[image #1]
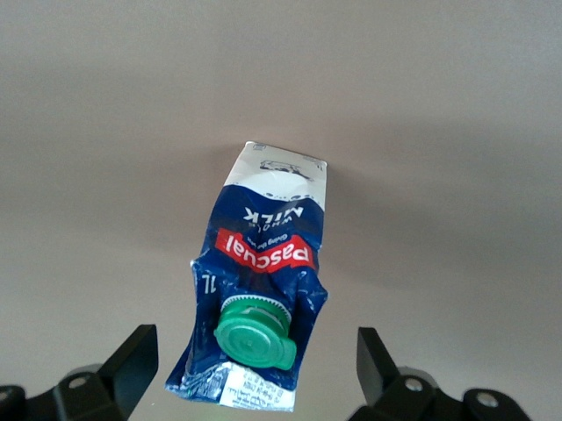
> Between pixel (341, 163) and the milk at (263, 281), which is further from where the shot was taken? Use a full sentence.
Of the milk at (263, 281) and pixel (341, 163), the one farther from the camera is pixel (341, 163).
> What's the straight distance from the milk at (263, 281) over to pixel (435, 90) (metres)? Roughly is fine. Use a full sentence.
A straight line from the milk at (263, 281) to pixel (435, 90) would be 0.22 m long.
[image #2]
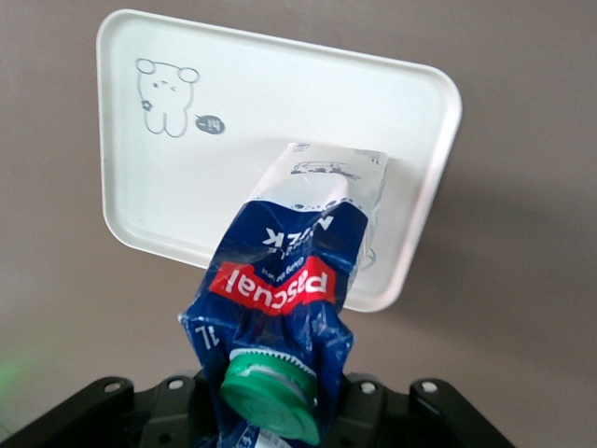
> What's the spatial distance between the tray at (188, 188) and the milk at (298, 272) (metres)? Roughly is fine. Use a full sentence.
A straight line from the tray at (188, 188) to the milk at (298, 272) would be 0.25 m long.
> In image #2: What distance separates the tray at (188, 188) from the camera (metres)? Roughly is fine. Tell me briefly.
The depth of the tray at (188, 188) is 0.35 m.
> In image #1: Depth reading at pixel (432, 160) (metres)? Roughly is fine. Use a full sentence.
From where the picture was taken, pixel (432, 160) is about 0.30 m away.
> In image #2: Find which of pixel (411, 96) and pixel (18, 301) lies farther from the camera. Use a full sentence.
Measured from the camera, the farther of pixel (411, 96) and pixel (18, 301) is pixel (18, 301).
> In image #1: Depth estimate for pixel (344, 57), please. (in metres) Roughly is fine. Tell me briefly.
The camera sees pixel (344, 57) at a depth of 0.27 m.
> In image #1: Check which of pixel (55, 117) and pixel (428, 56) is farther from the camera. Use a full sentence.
Comparing pixel (428, 56) and pixel (55, 117), the more distant object is pixel (55, 117).
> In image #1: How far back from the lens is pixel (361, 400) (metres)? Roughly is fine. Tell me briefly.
The camera is separated from pixel (361, 400) by 0.45 m.
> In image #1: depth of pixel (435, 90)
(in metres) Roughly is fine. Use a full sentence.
Seen from the camera, pixel (435, 90) lies at a depth of 0.27 m.
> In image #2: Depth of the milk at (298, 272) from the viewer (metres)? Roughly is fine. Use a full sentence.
Measured from the camera, the milk at (298, 272) is 0.13 m away.
